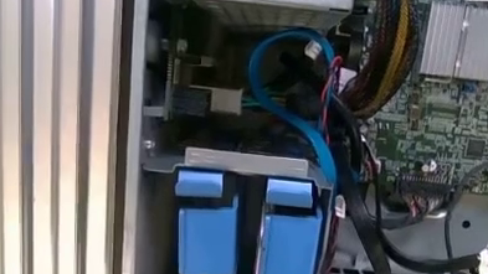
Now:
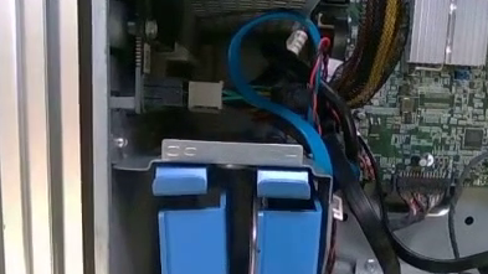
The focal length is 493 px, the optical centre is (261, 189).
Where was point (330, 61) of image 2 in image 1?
[344, 72]
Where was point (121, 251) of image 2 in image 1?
[144, 239]
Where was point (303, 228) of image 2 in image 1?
[304, 232]
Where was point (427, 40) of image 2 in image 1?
[439, 53]
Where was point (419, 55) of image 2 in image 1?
[429, 66]
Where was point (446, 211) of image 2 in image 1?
[444, 214]
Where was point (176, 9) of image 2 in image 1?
[205, 25]
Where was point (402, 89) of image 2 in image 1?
[412, 98]
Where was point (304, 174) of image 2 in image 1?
[308, 185]
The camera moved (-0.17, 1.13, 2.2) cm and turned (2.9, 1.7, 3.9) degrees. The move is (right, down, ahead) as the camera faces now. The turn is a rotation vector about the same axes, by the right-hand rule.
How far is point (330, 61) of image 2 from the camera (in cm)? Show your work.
Match in image 1: (344, 72)
Lens distortion: small
Corrected for the turn = (344, 72) rotated by (-2.9, -1.7, -3.9) degrees = (321, 94)
Disparity in y = 94 - 61 = 33 px
Pixels from centre = 94 - 189 = -95 px
Depth = (focal length × move down - pixels from centre × move ahead) / disparity = (493 × 1.13 - (-95) × 2.2) / 33 = (557.09 - (-209)) / 33 = 766.09 / 33 = 23.2 cm
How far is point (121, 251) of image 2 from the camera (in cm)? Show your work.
Match in image 1: (144, 239)
Lens distortion: small
Corrected for the turn = (144, 239) rotated by (-2.9, -1.7, -3.9) degrees = (132, 273)
Disparity in y = 273 - 251 = 22 px
Pixels from centre = 273 - 189 = 84 px
Depth = (focal length × move down - pixels from centre × move ahead) / disparity = (493 × 1.13 - 84 × 2.2) / 22 = (557.09 - 184.8) / 22 = 372.29 / 22 = 16.9 cm
